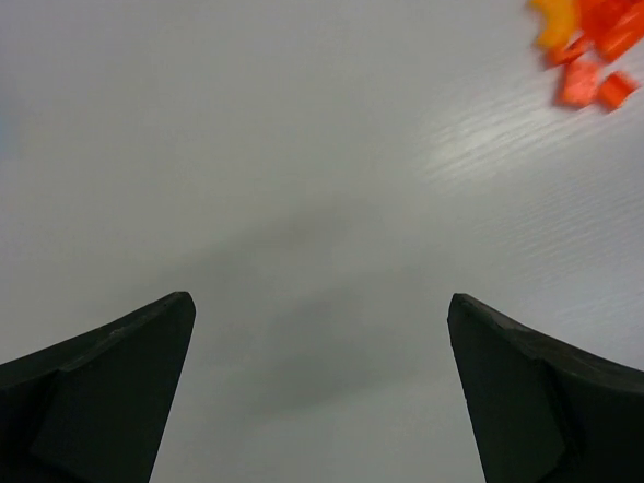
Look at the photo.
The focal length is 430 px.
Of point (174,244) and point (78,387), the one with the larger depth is point (174,244).
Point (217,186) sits 0.293 m from the camera.
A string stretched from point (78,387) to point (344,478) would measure 0.266 m.
